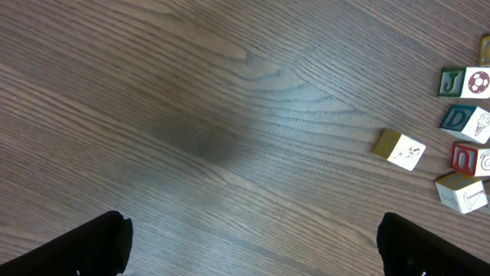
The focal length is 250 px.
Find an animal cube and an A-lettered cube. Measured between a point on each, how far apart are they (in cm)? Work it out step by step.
Animal cube: pixel (399, 149), depth ≈ 25.1 cm
A-lettered cube: pixel (460, 187), depth ≈ 26.6 cm
Offset across the image ≈ 8.7 cm
Depth offset = 26.6 - 25.1 = 1.5 cm
Distance = √(offset across the image² + depth offset²) = √(8.7² + 1.5²) = 8.8 cm
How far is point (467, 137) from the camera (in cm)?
25.8
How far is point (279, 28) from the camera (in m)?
0.252
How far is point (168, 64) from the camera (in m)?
0.252
